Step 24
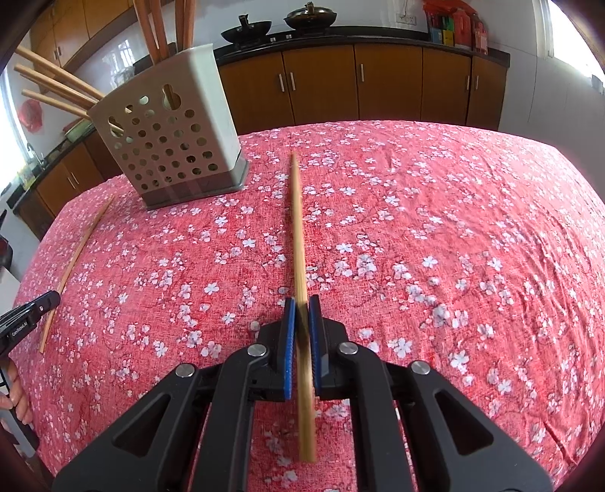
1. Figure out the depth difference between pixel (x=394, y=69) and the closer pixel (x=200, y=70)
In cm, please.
Along the optical axis, pixel (x=394, y=69) is offset behind pixel (x=200, y=70) by 81.4 cm.
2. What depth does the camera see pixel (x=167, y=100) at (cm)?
The photo places pixel (x=167, y=100) at a depth of 13.9 cm.
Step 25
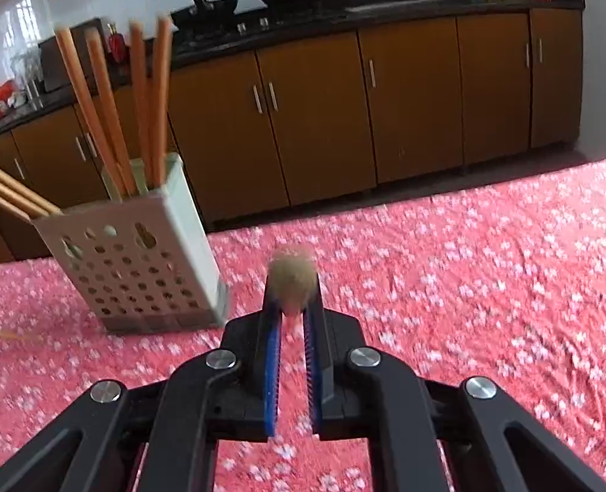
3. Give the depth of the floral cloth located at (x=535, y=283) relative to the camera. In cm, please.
Judging by eye, the floral cloth located at (x=535, y=283) is 28.8 cm from the camera.
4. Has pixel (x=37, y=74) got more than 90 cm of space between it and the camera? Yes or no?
Yes
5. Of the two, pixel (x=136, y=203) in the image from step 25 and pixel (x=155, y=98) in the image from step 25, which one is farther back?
Measured from the camera, the farther of pixel (x=136, y=203) in the image from step 25 and pixel (x=155, y=98) in the image from step 25 is pixel (x=136, y=203) in the image from step 25.
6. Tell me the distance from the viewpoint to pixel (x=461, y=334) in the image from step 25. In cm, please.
From where the picture was taken, pixel (x=461, y=334) in the image from step 25 is about 27.0 cm away.
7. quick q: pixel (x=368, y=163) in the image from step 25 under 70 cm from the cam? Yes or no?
No
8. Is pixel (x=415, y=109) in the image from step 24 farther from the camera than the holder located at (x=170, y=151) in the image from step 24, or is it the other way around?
Between pixel (x=415, y=109) in the image from step 24 and the holder located at (x=170, y=151) in the image from step 24, the one lying at greater depth is pixel (x=415, y=109) in the image from step 24.
